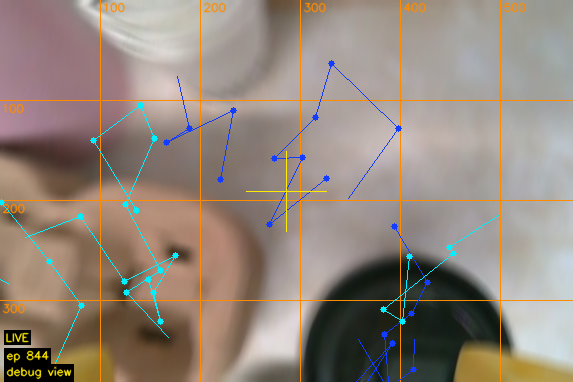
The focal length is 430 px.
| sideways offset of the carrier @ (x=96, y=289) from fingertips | 11 centimetres to the left |
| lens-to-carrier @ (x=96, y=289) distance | 24 centimetres |
